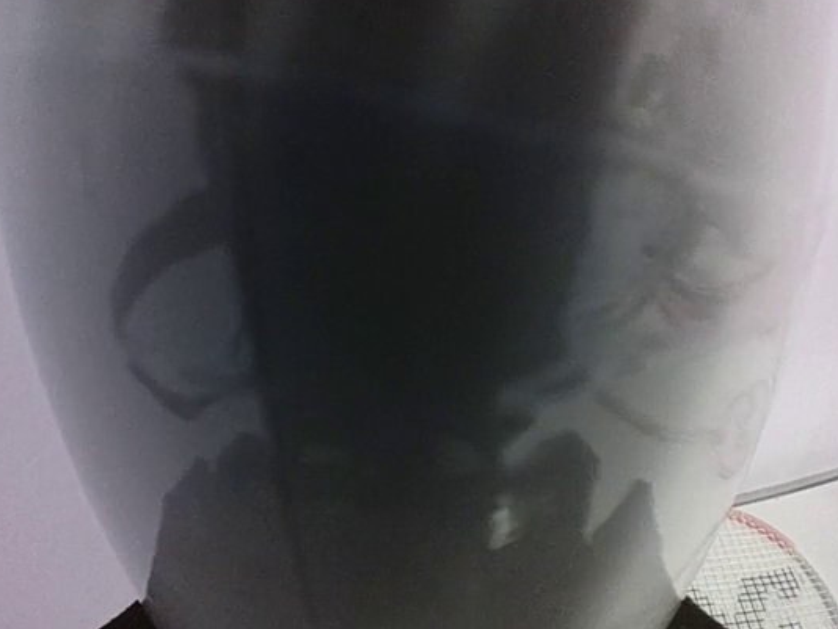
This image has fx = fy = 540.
In which lateral direction, left or right, does the racket at pixel (x=755, y=585) sit relative to the gripper?
=> right
how far do the fingers have to go forward to get to the racket at pixel (x=755, y=585)
In centimeters, please. No need to be exact. Number only.
=> 11
